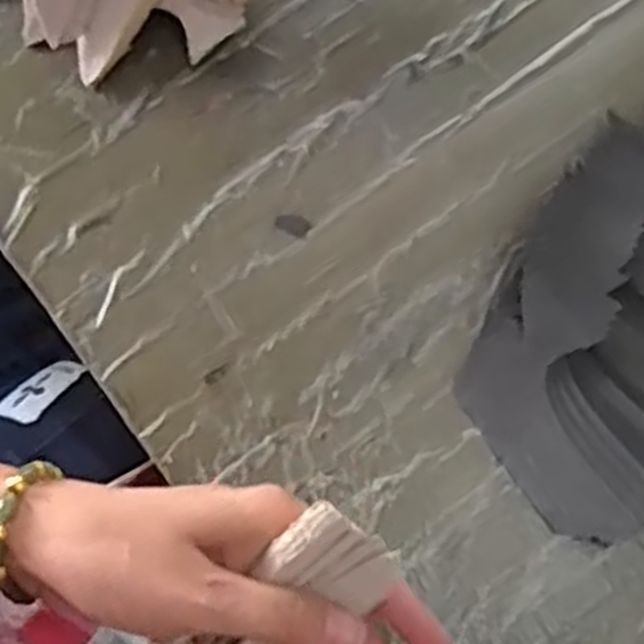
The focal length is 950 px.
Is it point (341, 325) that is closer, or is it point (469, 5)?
point (341, 325)

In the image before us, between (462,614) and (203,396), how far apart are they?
14.5 centimetres

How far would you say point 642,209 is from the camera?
43.0 cm

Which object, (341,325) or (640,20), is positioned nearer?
(341,325)

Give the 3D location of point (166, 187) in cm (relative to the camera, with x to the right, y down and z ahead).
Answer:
(-7.2, -6.1, 44.2)

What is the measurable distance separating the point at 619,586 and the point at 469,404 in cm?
10.0

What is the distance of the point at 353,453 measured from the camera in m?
0.410

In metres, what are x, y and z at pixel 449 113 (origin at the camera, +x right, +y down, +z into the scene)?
(0.060, -0.097, 0.453)

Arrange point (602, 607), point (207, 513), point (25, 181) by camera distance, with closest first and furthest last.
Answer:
point (207, 513)
point (602, 607)
point (25, 181)

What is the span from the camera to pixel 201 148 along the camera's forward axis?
1.470 ft

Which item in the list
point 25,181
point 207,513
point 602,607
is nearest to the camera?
point 207,513

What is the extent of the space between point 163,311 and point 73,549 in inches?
5.72

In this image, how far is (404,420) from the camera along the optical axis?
41.4 centimetres

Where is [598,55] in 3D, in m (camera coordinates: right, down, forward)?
(0.132, -0.127, 0.464)

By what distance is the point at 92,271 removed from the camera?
0.431 meters

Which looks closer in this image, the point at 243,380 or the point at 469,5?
the point at 243,380

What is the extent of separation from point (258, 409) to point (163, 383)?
0.142ft

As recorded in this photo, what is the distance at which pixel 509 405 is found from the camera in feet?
1.343

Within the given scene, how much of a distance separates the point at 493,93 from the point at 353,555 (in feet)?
0.806

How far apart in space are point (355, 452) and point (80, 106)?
206 mm

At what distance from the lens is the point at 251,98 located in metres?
0.455

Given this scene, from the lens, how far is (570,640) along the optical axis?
39.2cm

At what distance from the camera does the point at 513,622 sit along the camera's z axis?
393 millimetres
